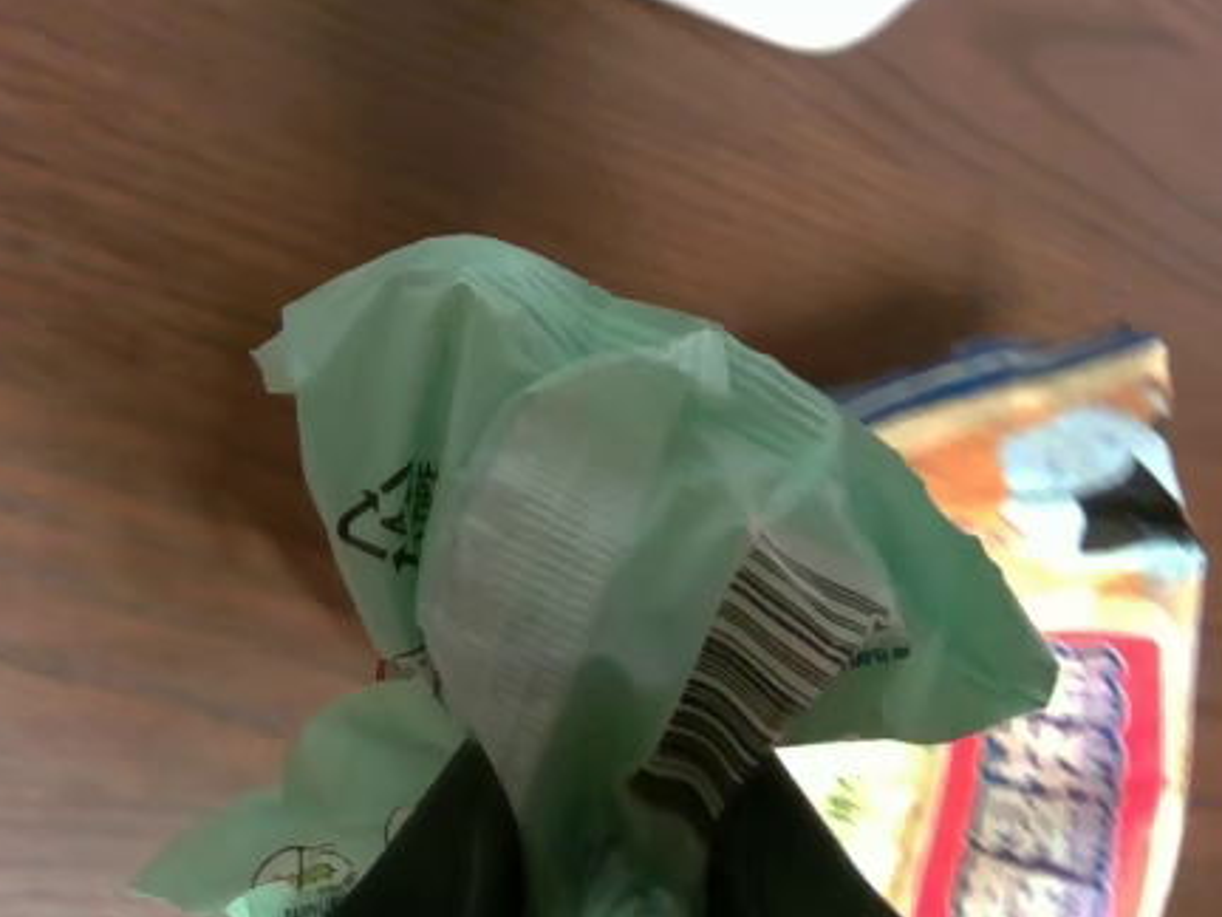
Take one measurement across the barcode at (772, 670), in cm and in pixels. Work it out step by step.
Actual span ≈ 2.2 cm
Edges: (688, 820), (826, 576)
Span in the image = sqrt((826 - 688)^2 + (820 - 576)^2) = 280 px
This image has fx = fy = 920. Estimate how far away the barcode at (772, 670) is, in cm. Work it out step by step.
Distance from the camera = focal length * actual span / span in the image = 920 * 2.2 / 280 = 7.2 cm
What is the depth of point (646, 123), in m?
0.23
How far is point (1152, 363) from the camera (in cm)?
21.4
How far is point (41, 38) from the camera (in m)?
0.17
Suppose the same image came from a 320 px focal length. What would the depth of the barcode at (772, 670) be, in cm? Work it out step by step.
Distance from the camera = focal length * actual span / span in the image = 320 * 2.2 / 280 = 2.5 cm
